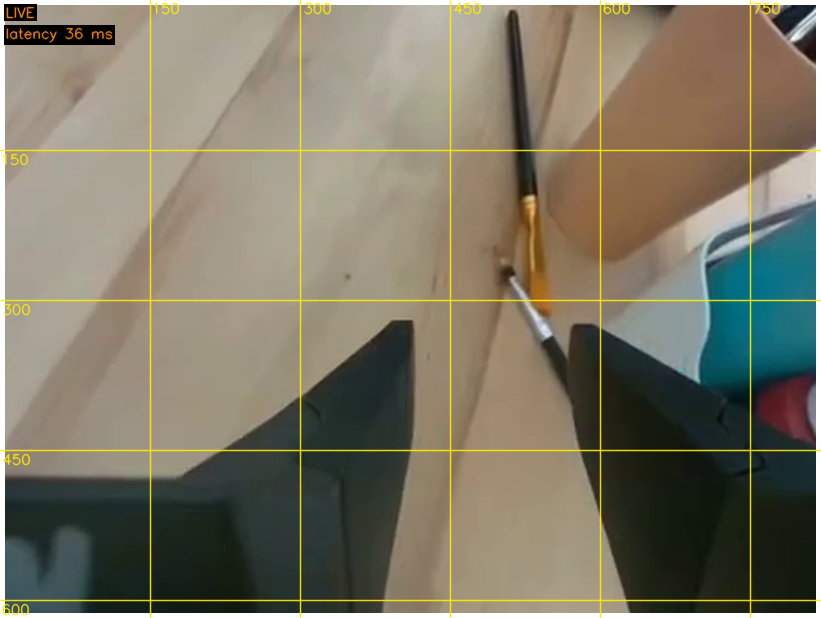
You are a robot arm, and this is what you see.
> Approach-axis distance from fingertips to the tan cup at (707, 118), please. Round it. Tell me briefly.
About 0.12 m along the axis.
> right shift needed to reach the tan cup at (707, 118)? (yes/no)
Yes
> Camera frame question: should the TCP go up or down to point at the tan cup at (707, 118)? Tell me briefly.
The gripper should go up.
